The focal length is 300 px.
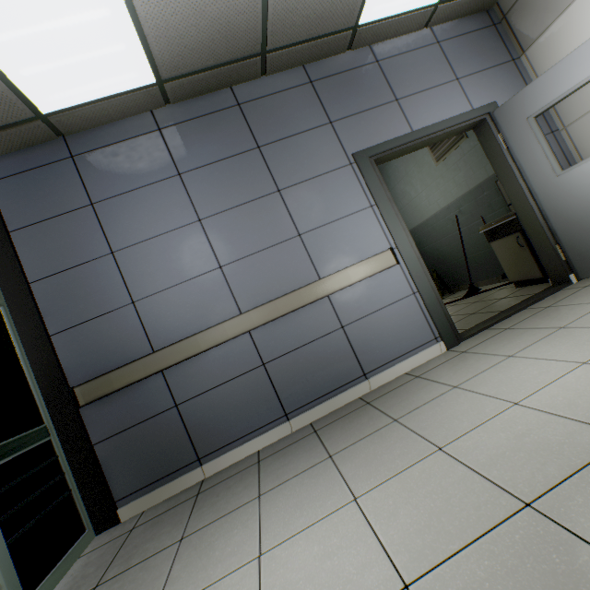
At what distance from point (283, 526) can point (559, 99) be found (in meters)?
4.17

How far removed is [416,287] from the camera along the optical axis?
116 inches

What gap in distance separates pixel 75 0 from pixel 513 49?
175 inches

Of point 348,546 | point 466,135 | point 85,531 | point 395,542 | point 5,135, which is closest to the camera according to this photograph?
point 395,542

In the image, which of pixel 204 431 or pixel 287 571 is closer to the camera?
pixel 287 571

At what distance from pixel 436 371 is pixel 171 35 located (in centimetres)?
343

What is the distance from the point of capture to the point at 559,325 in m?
2.31

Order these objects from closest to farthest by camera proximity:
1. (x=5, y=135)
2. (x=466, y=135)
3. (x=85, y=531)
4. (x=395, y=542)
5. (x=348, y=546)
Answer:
(x=395, y=542) → (x=348, y=546) → (x=85, y=531) → (x=5, y=135) → (x=466, y=135)

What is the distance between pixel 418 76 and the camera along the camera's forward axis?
3281 mm

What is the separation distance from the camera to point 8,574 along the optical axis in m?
1.64

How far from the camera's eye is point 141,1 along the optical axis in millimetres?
1999

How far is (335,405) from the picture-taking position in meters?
2.69

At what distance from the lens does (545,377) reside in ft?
5.62

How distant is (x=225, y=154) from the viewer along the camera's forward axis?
288cm

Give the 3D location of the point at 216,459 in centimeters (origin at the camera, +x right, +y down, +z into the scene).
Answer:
(-67, 140, 250)

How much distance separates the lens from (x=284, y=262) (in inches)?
111

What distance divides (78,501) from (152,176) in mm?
2781

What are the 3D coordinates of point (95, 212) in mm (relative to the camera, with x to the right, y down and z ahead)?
(-1796, -742, 2654)

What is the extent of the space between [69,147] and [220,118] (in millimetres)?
1404

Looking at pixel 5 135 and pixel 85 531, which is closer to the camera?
pixel 85 531

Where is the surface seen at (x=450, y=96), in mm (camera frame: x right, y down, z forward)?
(1739, -2224, 3303)

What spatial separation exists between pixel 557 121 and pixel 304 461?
14.9ft

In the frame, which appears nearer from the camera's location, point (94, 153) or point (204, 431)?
point (204, 431)
